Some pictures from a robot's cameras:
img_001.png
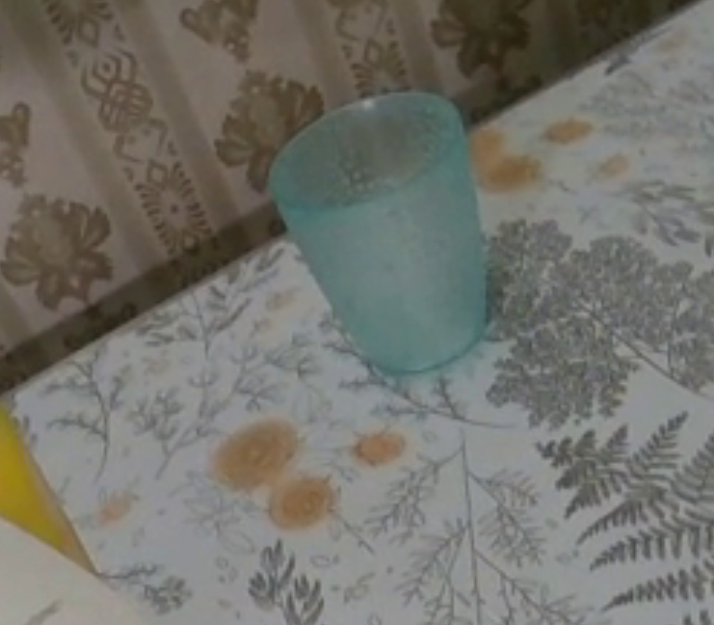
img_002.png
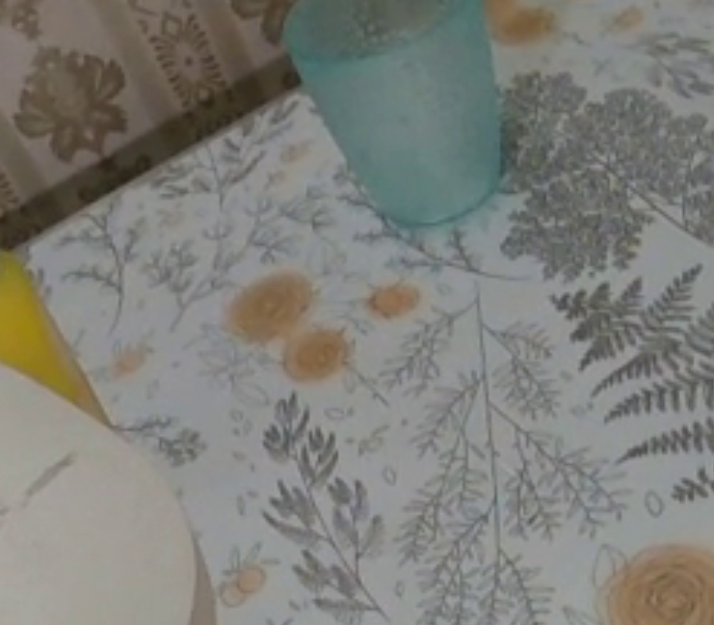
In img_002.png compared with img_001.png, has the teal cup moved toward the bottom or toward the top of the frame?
Toward the top.
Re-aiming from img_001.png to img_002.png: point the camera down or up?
Down.
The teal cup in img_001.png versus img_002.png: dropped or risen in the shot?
Dropped.
